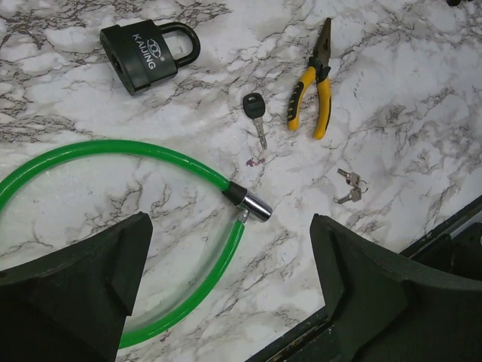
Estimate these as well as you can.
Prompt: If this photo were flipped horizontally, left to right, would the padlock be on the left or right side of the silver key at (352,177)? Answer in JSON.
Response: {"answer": "right"}

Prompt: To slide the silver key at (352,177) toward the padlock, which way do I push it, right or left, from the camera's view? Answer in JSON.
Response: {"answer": "left"}

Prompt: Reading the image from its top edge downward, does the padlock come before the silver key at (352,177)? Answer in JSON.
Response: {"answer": "yes"}

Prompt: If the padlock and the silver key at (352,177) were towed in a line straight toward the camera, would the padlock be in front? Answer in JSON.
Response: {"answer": "yes"}

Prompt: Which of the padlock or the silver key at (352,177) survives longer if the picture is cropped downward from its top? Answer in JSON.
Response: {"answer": "the silver key"}

